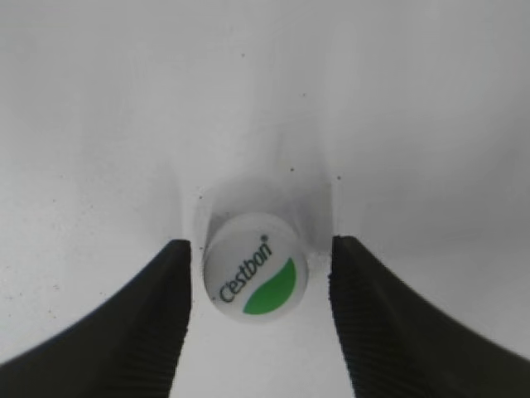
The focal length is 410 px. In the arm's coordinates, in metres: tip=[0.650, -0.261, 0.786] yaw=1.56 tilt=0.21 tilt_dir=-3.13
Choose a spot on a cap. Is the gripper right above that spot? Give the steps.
Cap: pixel (255, 276)
Spot straight below the gripper: (263, 269)
Error right in the image ≈ -0.002 m
Error up in the image ≈ 0.003 m
Image right, in the arm's axes = (cos(yaw), sin(yaw)) = (cos(1.56), sin(1.56)) = (0.011, 1.000)
Image up, in the arm's axes = (-sin(yaw), cos(yaw)) = (-1.000, 0.011)
Move = error right * image right + error up * image up = -0.002 * (0.011, 1.000) + 0.003 * (-1.000, 0.011) = (-0.003, -0.002) m
Goal = tip + move = (0.650, -0.261) + (-0.003, -0.002) = (0.647, -0.263) m
Length of the move = sqrt((-0.003)^2 + (-0.002)^2) = 0.004 m
Lined up (within 0.02 m)? 0.004 < 0.02, so yes
